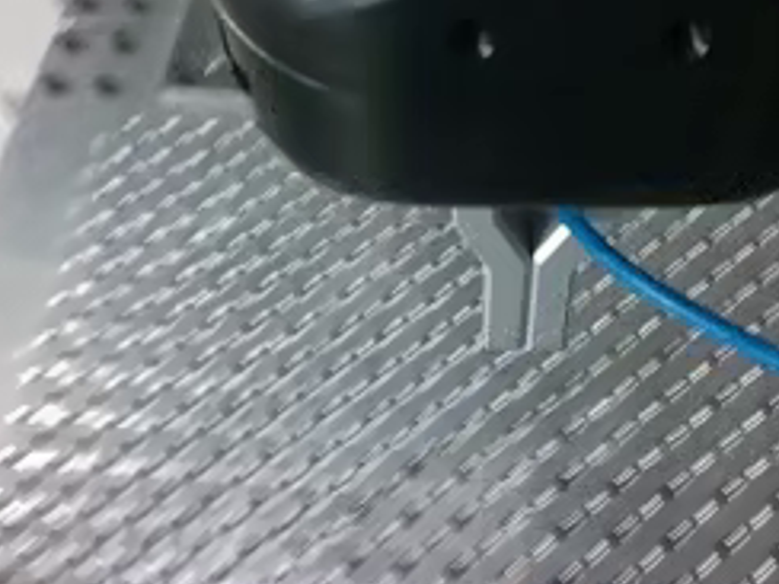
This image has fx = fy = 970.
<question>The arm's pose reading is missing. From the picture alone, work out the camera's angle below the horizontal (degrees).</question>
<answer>59 deg</answer>
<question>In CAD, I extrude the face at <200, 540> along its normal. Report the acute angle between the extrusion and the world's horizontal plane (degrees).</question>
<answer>90 deg</answer>
